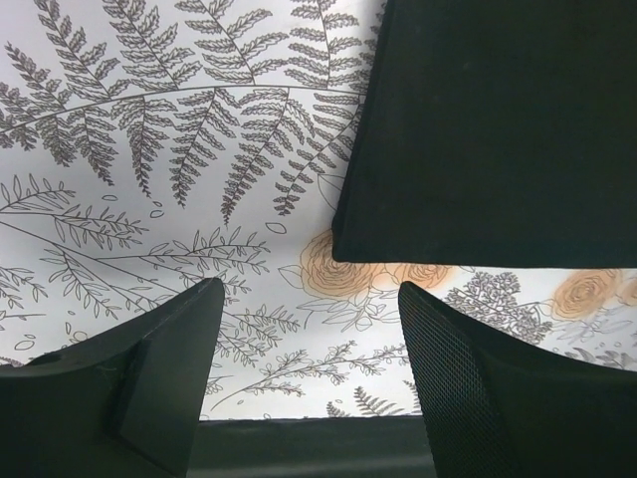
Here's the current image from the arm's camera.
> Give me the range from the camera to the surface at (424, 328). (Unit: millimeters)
114 millimeters
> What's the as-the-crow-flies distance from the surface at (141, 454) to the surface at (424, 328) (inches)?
3.1 inches
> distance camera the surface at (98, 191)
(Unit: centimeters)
13.9 centimeters
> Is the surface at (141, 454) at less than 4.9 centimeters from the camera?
no
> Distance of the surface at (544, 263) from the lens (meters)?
0.192 meters
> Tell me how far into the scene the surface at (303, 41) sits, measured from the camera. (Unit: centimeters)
12.4 centimeters
